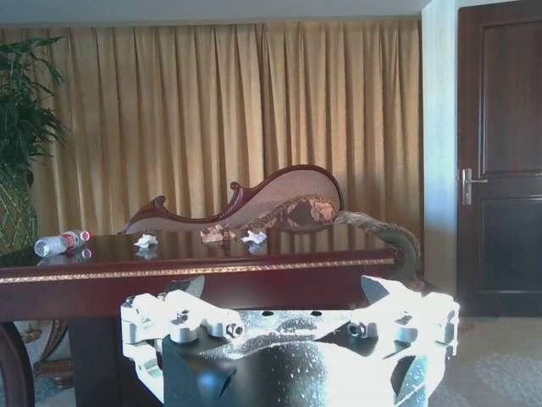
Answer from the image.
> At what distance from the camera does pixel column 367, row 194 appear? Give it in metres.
3.146 m.
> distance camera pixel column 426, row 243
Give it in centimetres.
271.8 cm.
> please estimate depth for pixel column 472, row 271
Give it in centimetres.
222.2 cm.
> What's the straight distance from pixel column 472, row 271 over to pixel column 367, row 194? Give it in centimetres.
116.4 cm.
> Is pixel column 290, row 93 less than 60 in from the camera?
No.
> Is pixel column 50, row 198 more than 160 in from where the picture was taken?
No.
